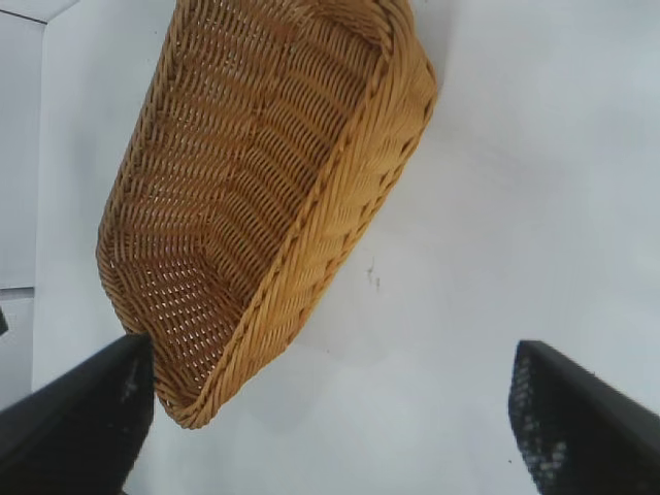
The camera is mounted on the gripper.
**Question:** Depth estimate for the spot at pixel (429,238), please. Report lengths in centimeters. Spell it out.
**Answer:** thirty centimetres

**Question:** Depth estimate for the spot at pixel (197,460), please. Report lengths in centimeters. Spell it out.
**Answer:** forty-three centimetres

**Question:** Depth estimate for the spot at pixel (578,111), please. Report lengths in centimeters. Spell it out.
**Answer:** twenty-six centimetres

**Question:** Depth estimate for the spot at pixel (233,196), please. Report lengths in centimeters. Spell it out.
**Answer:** forty-one centimetres

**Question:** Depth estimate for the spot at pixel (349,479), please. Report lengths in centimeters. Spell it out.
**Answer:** thirty-three centimetres

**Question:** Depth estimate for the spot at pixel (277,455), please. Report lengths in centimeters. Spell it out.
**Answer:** thirty-eight centimetres

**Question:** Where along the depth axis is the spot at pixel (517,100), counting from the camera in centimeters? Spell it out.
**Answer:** twenty-eight centimetres

